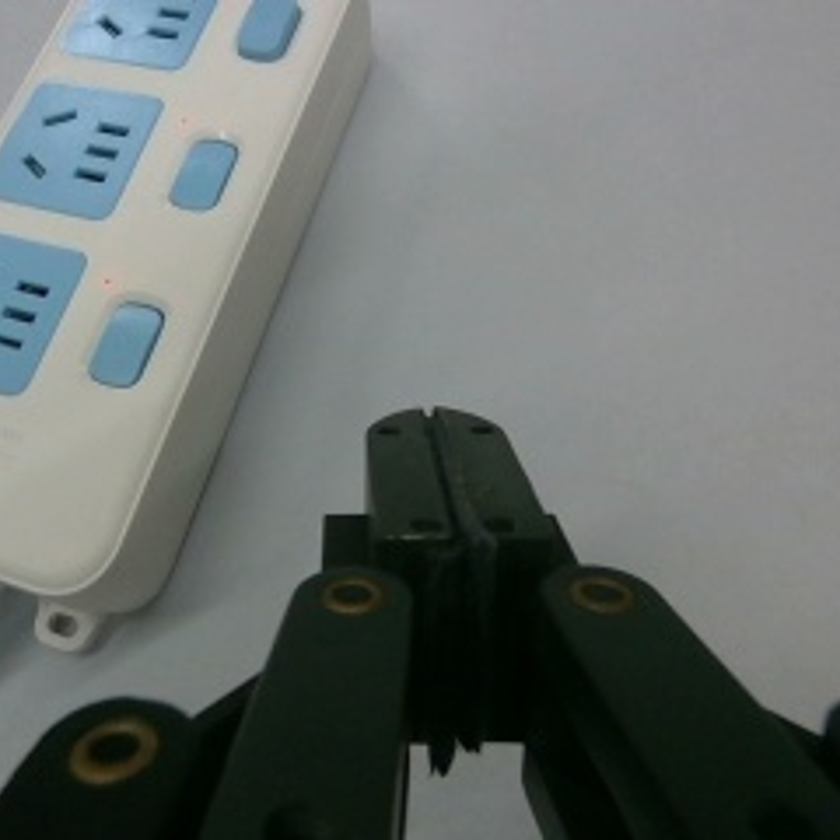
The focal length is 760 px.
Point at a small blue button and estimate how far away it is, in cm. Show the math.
Position in the image: (134, 330)
Opposite edges: (110, 382), (144, 305)
Apparent size = sqrt((144 - 110)^2 + (382 - 305)^2) = 84 px
Real size ≈ 1.7 cm
Distance = focal length * real size / apparent size = 760 * 1.7 / 84 = 15.4 cm
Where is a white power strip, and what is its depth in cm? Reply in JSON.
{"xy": [15, 456], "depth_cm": 14.6}
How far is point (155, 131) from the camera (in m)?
0.170
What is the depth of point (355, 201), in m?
0.193
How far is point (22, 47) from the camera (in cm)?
22.8
